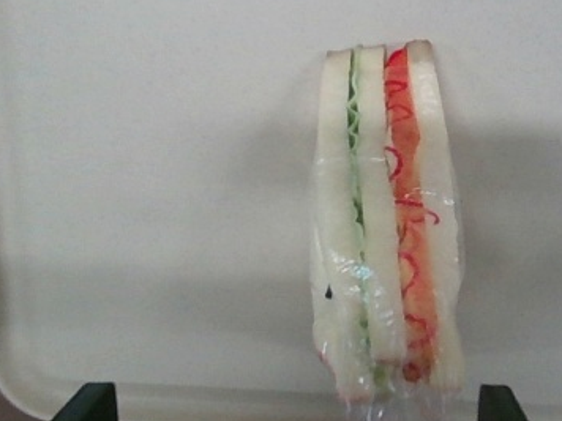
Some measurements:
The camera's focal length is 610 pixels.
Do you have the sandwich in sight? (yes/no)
yes
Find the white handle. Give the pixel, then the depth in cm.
I don't see any white handle in this image.
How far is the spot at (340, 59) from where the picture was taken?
about 25.8 cm
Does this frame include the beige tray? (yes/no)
yes
